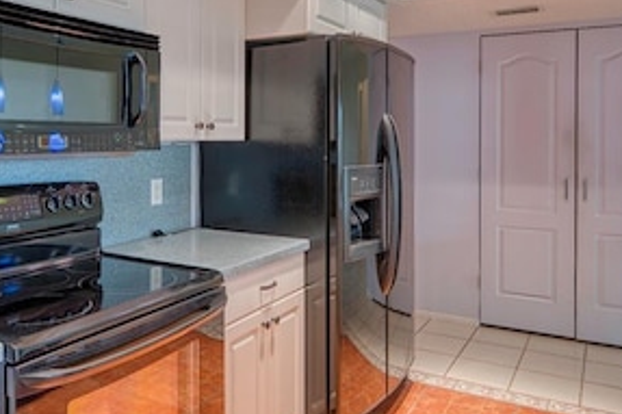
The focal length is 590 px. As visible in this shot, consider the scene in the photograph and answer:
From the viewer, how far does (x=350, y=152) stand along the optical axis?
101 inches

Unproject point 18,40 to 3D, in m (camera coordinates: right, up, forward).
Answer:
(-0.83, 0.47, 1.55)

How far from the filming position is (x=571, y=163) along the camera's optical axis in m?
4.05

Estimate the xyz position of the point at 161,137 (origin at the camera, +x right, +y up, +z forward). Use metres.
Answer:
(-0.58, 0.27, 2.20)

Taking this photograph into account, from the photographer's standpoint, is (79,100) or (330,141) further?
(330,141)

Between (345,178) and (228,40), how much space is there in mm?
805

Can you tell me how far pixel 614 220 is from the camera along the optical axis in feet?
13.1

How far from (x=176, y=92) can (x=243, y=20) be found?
23.5 inches

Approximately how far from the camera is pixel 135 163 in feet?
7.95

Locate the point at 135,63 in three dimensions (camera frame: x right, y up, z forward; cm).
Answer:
(-61, 49, 194)

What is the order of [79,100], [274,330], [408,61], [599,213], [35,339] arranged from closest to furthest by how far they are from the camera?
[35,339] < [79,100] < [274,330] < [408,61] < [599,213]

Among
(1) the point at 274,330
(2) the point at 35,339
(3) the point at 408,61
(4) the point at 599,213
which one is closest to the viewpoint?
(2) the point at 35,339

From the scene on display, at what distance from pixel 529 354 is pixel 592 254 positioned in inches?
31.3

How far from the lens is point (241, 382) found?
2201mm

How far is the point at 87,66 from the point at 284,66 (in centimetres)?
99

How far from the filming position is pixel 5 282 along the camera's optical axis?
5.87ft

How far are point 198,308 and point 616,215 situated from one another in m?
3.19

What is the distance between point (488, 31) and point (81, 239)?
3.20 meters

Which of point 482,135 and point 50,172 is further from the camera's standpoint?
point 482,135

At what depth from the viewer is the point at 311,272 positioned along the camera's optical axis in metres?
2.56

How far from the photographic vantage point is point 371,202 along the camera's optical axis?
9.22ft

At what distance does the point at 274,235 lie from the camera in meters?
2.64

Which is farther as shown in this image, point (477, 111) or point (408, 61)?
point (477, 111)
